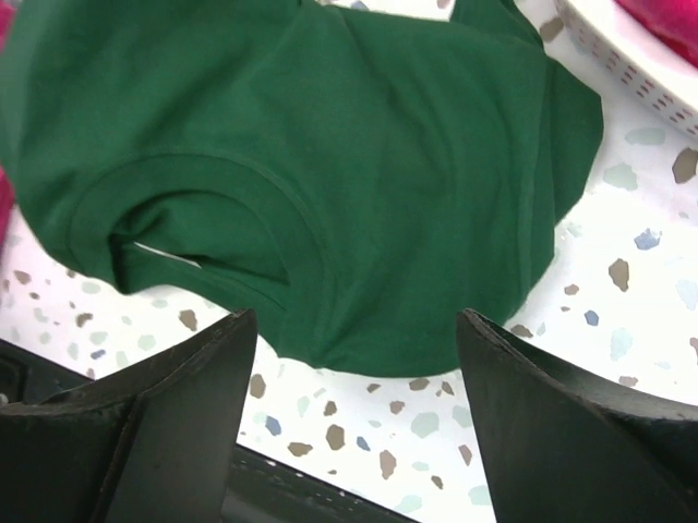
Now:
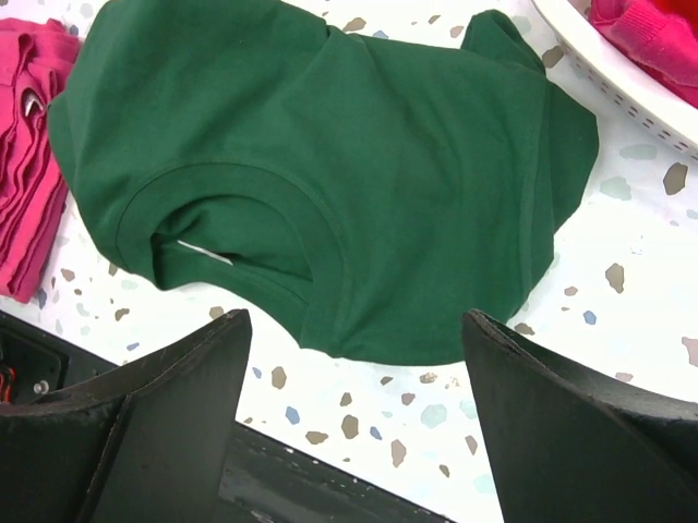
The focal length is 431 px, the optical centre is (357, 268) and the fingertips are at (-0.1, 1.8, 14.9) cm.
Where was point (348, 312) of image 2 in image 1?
[329, 319]
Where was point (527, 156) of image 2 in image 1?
[526, 143]
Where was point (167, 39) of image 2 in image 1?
[112, 10]
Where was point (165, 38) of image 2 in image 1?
[109, 9]
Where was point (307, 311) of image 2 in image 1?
[284, 317]
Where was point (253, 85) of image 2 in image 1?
[215, 64]
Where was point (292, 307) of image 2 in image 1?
[268, 313]
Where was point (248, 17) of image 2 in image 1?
out of view
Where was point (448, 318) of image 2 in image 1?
[440, 324]
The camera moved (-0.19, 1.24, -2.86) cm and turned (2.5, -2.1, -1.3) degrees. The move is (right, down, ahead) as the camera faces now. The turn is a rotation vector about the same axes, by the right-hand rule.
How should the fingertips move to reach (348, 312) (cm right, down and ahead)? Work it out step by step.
In image 1: (329, 319)
Lens distortion: small
Corrected for the turn = (329, 319) rotated by (-2.5, 2.1, 1.3) degrees = (343, 338)
Disparity in y = 338 - 312 = 26 px
Pixels from centre = 338 - 268 = 70 px
Depth = (focal length · move down - pixels from centre · move ahead) / disparity = (431 · 1.24 - 70 · (-2.86)) / 26 = (534.44 - (-200.2)) / 26 = 734.64 / 26 = 28.3 cm
Right of the camera = (x - centre x) · depth / focal length = (348 - 357) · 28.3 / 431 = -0.6 cm
Down from the camera = (y - centre y) · depth / focal length = (312 - 268) · 28.3 / 431 = 2.9 cm
Offset = (right, down, depth) - fingertips = (-0.6, 2.9, 28.3) - (-0.1, 1.8, 14.9) = (-0.5, 1.1, 13.4) cm
Between the fingers? no
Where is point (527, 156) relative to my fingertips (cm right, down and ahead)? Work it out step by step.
In image 1: (526, 143)
Lens distortion: small
Corrected for the turn = (526, 143) rotated by (-2.5, 2.1, 1.3) degrees = (545, 165)
Disparity in x = 545 - 527 = 18 px
Pixels from centre = 545 - 357 = 188 px
Depth = (focal length · move right - pixels from centre · move ahead) / disparity = (431 · (-0.19) - 188 · (-2.86)) / 18 = (-81.89 - (-537.68)) / 18 = 455.79 / 18 = 25.3 cm
Right of the camera = (x - centre x) · depth / focal length = (527 - 357) · 25.3 / 431 = 10.0 cm
Down from the camera = (y - centre y) · depth / focal length = (156 - 268) · 25.3 / 431 = -6.6 cm
Offset = (right, down, depth) - fingertips = (10.0, -6.6, 25.3) - (-0.1, 1.8, 14.9) = (10.1, -8.4, 10.4) cm
Between the fingers? no
